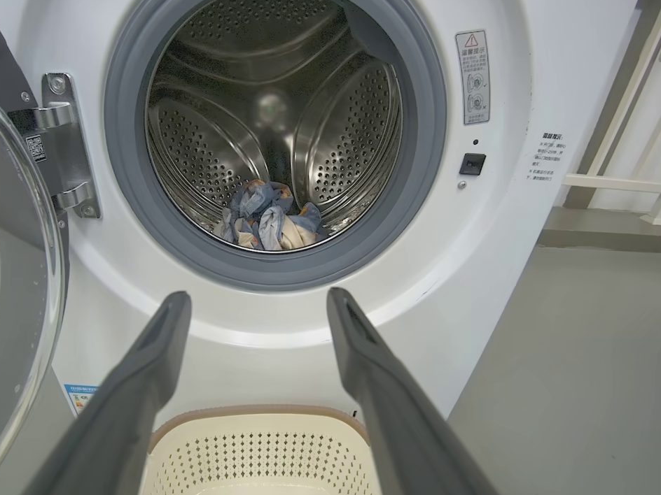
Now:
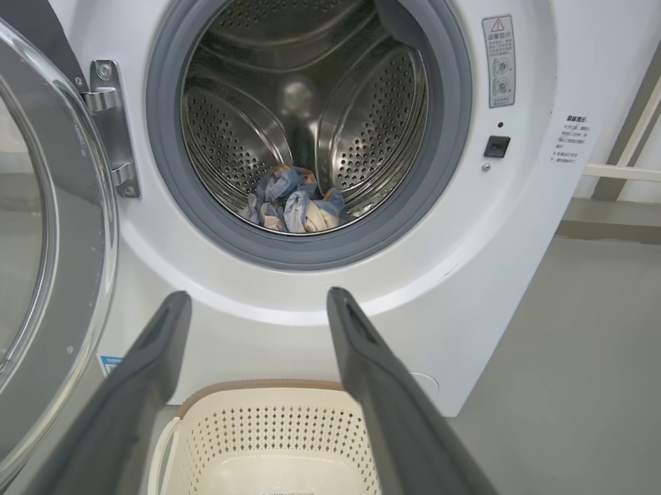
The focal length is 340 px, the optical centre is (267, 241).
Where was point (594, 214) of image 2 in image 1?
[567, 222]
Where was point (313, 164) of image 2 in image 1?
[289, 177]
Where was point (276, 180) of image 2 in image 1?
[250, 195]
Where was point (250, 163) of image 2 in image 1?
[225, 176]
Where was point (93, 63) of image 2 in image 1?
[45, 77]
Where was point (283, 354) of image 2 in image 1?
[259, 378]
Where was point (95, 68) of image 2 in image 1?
[47, 81]
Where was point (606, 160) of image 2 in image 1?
[576, 169]
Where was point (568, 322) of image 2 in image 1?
[546, 331]
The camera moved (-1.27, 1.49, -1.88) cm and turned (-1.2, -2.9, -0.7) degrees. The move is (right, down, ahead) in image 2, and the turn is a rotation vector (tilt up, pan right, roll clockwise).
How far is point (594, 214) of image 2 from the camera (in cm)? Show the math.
Match in image 1: (567, 222)
Lens distortion: too large to triangulate
Depth ≈ 118.2 cm
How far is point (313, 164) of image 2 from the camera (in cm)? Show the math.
Match in image 1: (289, 177)
Lens distortion: small
With the camera's turn undone = (289, 177) rotated by (1.2, 2.9, 0.7) degrees = (307, 170)
Shift in x = 307 − 313 = -6 px, too small to triangulate
Depth ≈ 66.6 cm
